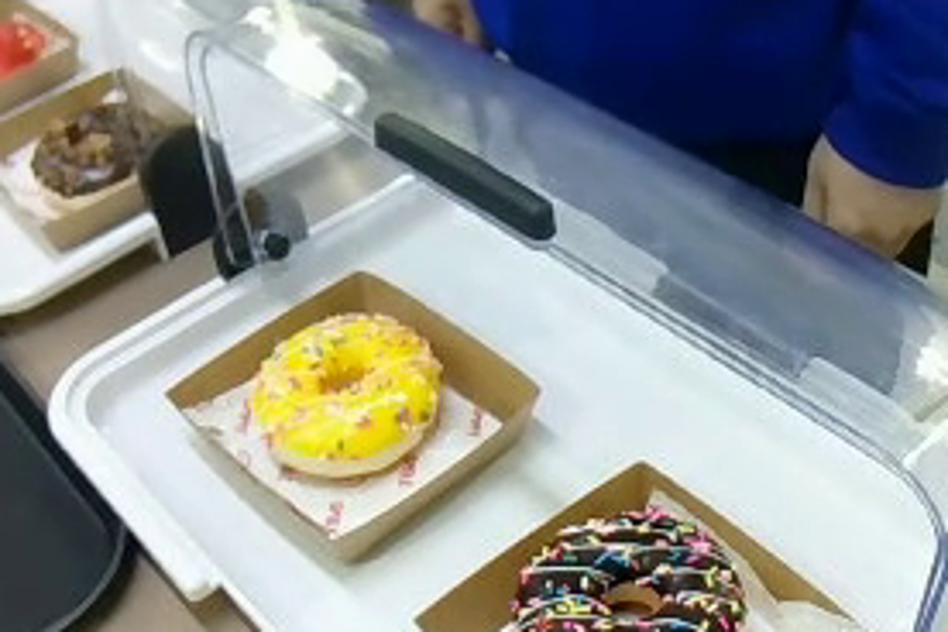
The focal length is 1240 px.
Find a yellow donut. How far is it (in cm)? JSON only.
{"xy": [345, 400], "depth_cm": 58.3}
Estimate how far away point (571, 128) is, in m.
0.475
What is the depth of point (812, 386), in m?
0.369
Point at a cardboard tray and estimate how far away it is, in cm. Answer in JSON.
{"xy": [475, 365], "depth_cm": 60.1}
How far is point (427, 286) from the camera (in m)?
0.691
